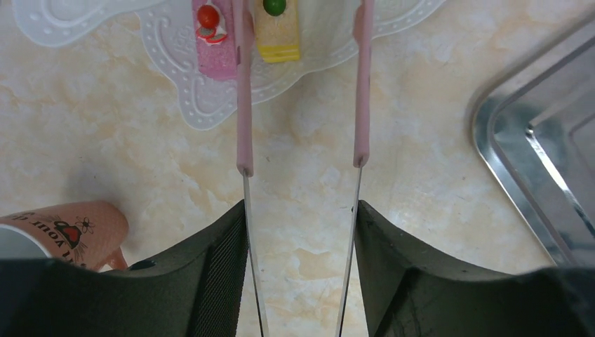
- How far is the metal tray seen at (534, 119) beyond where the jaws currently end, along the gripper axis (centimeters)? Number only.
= 10.0
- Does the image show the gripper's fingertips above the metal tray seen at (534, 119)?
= no
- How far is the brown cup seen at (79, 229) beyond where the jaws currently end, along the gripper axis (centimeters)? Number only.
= 2.0
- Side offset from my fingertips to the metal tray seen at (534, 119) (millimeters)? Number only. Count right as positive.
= 181
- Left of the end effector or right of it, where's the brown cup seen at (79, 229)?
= left
